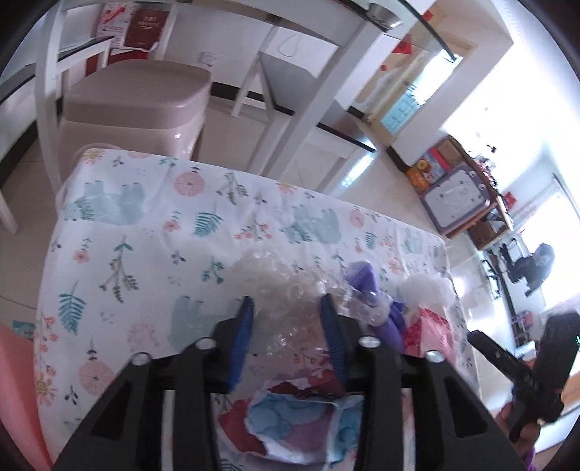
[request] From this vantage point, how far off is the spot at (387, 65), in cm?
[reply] About 202.5 cm.
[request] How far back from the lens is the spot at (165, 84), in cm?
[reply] Somewhere near 26.6 cm.
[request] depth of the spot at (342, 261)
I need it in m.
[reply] Roughly 0.206 m.
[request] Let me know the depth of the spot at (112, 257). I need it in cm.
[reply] Roughly 11.0 cm.
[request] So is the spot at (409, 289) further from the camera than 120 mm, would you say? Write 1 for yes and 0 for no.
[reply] 1
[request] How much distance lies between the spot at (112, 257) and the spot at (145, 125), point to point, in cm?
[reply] Just about 24.6 cm.
